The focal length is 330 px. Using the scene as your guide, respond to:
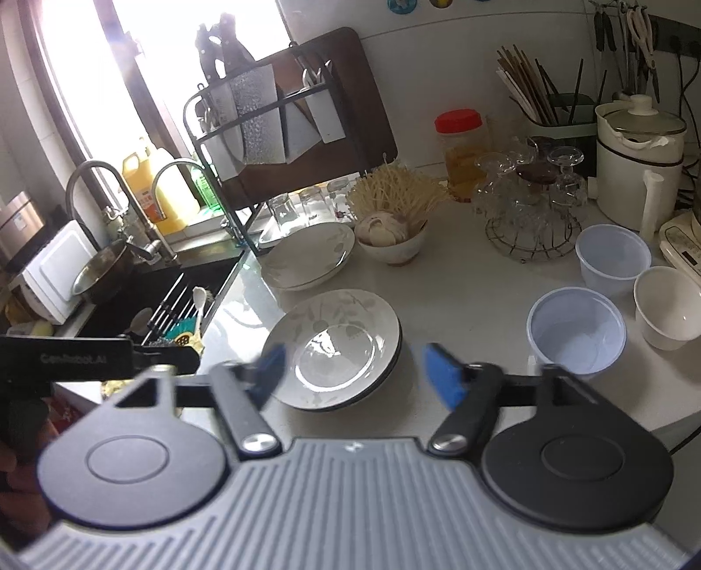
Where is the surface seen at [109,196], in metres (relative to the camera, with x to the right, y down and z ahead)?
(-1.042, -0.316, 1.056)

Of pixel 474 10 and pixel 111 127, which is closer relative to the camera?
pixel 474 10

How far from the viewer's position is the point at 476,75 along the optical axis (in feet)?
1.707

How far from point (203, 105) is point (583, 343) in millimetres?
700

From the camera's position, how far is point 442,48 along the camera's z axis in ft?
1.641

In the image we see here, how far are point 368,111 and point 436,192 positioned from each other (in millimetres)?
223

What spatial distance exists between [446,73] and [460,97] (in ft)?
0.193

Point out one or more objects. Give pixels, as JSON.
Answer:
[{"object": "white pot", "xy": [639, 162]}, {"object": "white bowl", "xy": [668, 307]}]

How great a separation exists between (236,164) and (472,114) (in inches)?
17.91

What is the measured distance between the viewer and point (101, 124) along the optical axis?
0.872 metres

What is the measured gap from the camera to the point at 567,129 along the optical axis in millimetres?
450

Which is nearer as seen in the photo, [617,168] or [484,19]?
[617,168]

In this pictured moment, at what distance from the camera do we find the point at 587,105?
451 mm

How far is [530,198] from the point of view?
38.7 centimetres

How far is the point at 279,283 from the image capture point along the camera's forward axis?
56.8 cm

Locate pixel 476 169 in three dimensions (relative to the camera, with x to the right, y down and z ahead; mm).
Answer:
(228, -194, 571)

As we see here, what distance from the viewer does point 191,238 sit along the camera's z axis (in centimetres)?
93.9

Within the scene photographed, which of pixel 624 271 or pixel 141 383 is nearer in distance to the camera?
pixel 141 383
